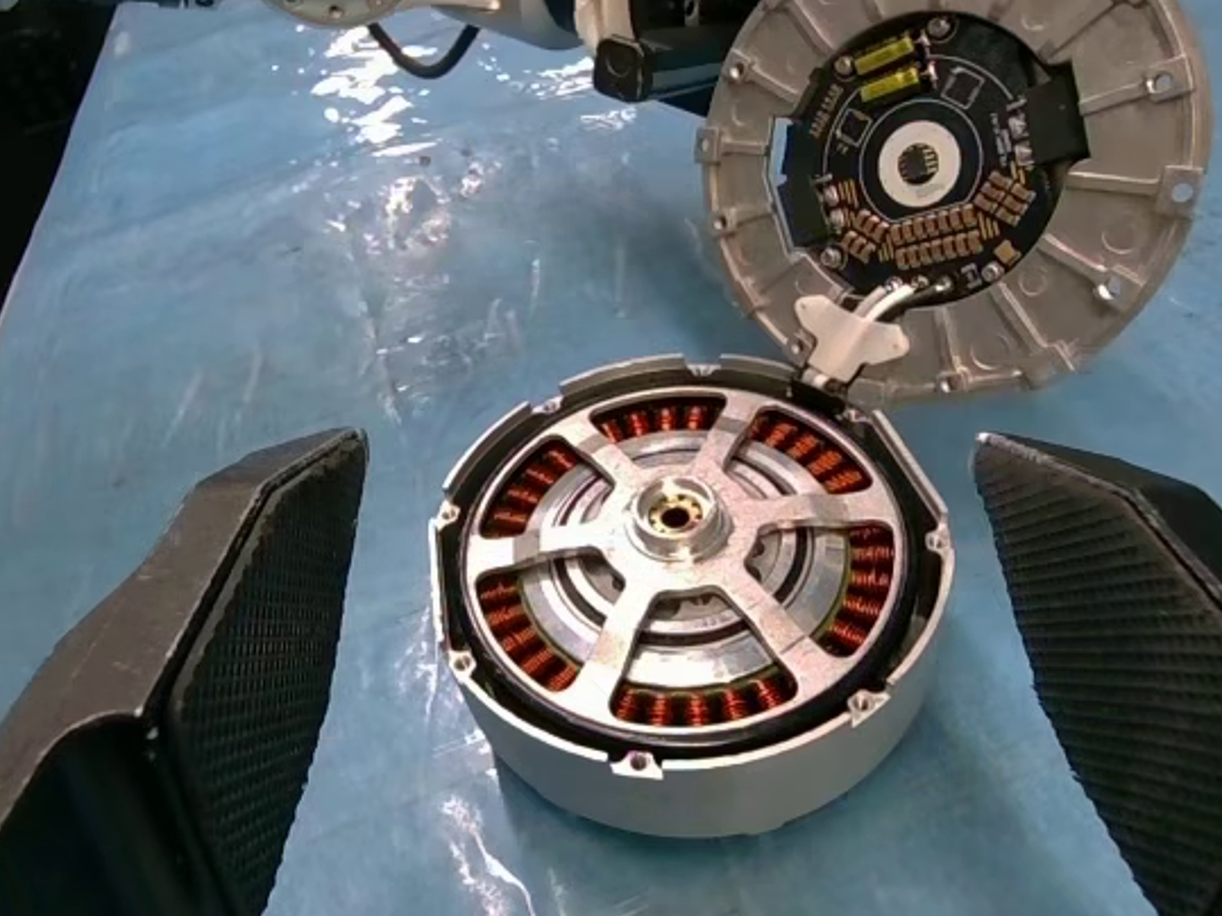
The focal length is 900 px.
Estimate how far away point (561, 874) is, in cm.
14.9
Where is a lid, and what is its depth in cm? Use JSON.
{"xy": [955, 134], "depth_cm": 15.0}
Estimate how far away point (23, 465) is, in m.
0.247
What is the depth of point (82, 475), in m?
0.241
